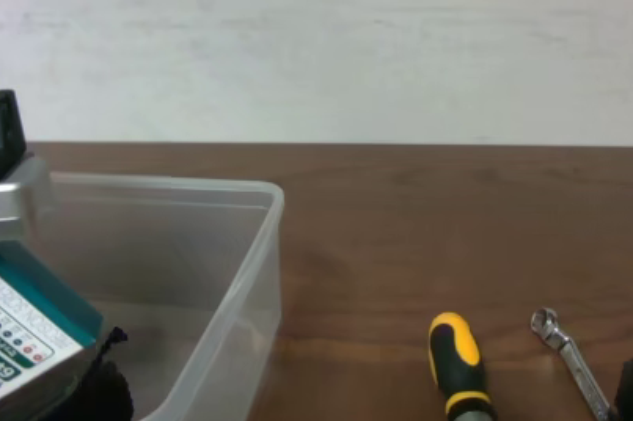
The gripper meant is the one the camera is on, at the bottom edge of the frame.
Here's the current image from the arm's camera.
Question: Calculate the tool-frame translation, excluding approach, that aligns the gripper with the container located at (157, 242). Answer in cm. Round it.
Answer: left 13 cm and down 7 cm

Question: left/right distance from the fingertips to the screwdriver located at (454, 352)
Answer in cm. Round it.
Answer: right 5 cm

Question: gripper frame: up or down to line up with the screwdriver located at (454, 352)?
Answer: down

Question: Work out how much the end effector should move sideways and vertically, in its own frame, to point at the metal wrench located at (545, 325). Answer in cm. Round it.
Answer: right 12 cm and down 14 cm

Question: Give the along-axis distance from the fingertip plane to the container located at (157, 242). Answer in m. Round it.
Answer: around 0.20 m

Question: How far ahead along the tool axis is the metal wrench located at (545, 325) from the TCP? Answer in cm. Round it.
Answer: around 21 cm

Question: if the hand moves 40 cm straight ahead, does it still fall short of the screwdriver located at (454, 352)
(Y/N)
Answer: N

